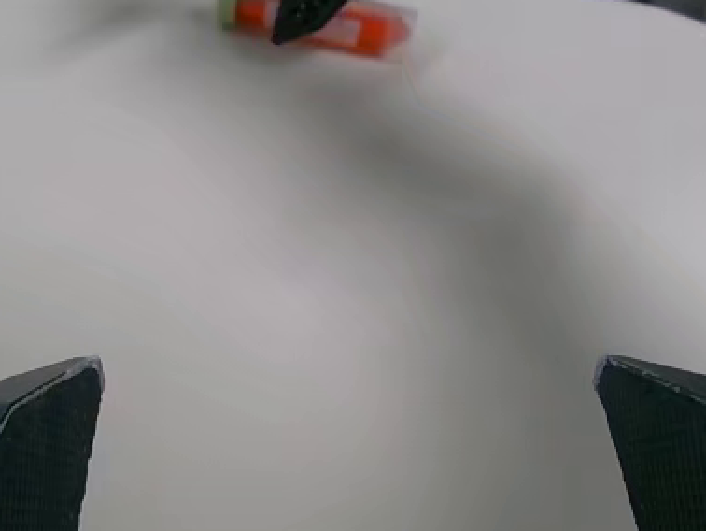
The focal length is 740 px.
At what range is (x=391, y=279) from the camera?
291 mm

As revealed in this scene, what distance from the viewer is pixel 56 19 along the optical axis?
0.417m

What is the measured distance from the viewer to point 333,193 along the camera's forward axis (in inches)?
13.07

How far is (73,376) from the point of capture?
8.7cm

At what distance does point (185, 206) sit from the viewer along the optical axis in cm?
30.3

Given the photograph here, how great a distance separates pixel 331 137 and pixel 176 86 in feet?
0.279

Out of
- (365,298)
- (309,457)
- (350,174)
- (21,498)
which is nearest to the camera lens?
(21,498)

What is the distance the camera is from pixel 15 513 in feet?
0.220

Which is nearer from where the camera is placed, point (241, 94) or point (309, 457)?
point (309, 457)

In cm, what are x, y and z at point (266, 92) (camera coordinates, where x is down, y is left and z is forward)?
(-9.0, 4.6, 39.1)

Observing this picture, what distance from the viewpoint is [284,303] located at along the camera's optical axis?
26.8 cm

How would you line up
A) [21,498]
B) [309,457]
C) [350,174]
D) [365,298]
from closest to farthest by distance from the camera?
[21,498] < [309,457] < [365,298] < [350,174]

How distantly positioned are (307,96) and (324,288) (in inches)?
6.08

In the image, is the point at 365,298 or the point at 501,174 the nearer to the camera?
the point at 365,298

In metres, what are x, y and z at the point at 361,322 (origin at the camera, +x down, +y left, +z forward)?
(0.021, -0.003, 0.268)

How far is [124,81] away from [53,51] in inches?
1.88

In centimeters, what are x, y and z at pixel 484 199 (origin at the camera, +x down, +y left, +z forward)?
(-3.0, -6.0, 35.3)

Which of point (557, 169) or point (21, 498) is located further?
point (557, 169)

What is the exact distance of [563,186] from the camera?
0.378 m

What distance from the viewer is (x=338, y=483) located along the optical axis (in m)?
0.210

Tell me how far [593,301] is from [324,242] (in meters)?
0.110

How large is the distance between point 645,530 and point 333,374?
0.160 meters
